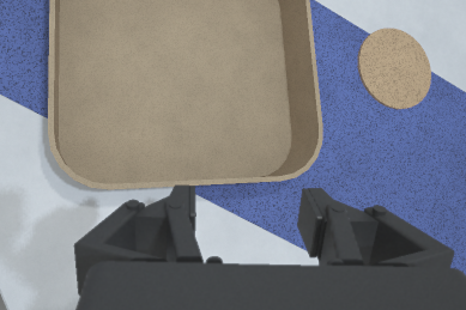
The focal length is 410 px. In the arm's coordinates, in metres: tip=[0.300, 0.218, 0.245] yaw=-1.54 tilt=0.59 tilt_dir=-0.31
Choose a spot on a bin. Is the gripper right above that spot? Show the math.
Bin: at (180, 59)
Spot straight below the gripper: (154, 195)
Error right in the image ~ 0.020 m
Error up in the image ~ 0.139 m
Image right, in the arm's axes = (cos(yaw), sin(yaw)) = (cos(-1.54), sin(-1.54)) = (0.031, -1.000)
Image up, in the arm's axes = (-sin(yaw), cos(yaw)) = (1.000, 0.031)
Move = error right * image right + error up * image up = 0.020 * (0.031, -1.000) + 0.139 * (1.000, 0.031) = (0.140, -0.016) m
New position = tip + move = (0.300, 0.218) + (0.140, -0.016) = (0.440, 0.202) m
Length of the move = sqrt(0.140**2 + (-0.016)**2) = 0.141 m
Lined up (within 0.02 m)? 0.141 >= 0.02, so no
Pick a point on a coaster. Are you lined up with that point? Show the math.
Coaster: at (394, 68)
Spot straight below the gripper: (154, 195)
Error right in the image ~ 0.282 m
Error up in the image ~ 0.155 m
Image right, in the arm's axes = (cos(yaw), sin(yaw)) = (cos(-1.54), sin(-1.54)) = (0.031, -1.000)
Image up, in the arm's axes = (-sin(yaw), cos(yaw)) = (1.000, 0.031)
Move = error right * image right + error up * image up = 0.282 * (0.031, -1.000) + 0.155 * (1.000, 0.031) = (0.164, -0.277) m
New position = tip + move = (0.300, 0.218) + (0.164, -0.277) = (0.464, -0.059) m
Length of the move = sqrt(0.164**2 + (-0.277)**2) = 0.322 m
Lined up (within 0.02 m)? 0.322 >= 0.02, so no
